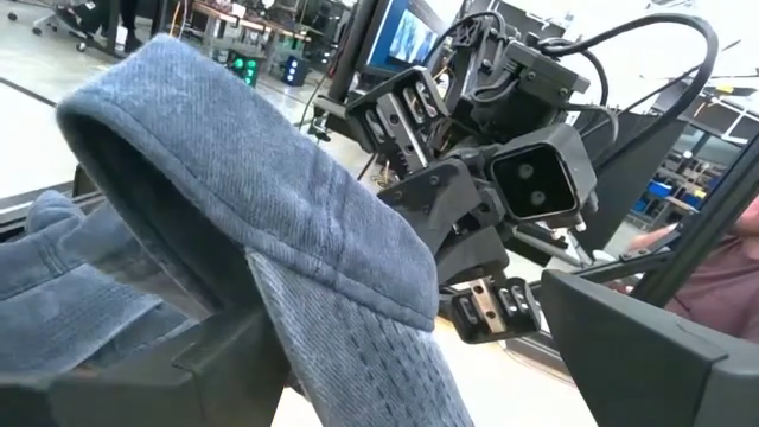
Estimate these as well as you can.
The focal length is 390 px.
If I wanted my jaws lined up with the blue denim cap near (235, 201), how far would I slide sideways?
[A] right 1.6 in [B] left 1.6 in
B
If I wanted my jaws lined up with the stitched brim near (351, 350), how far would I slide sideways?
left 0.7 in
